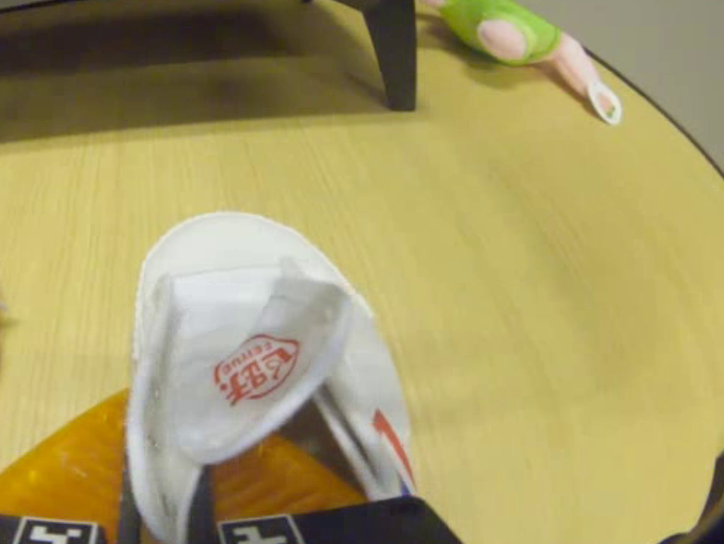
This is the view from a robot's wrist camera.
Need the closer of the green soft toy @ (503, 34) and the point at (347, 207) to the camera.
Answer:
the point at (347, 207)
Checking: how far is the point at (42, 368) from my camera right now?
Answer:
approximately 15.0 cm
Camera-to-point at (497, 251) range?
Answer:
approximately 24.9 cm
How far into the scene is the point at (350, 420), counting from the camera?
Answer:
approximately 13.5 cm
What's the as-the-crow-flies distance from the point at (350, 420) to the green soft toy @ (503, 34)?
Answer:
approximately 36.6 cm
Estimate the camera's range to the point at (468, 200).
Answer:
approximately 27.0 cm
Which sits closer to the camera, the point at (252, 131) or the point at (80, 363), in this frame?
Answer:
the point at (80, 363)
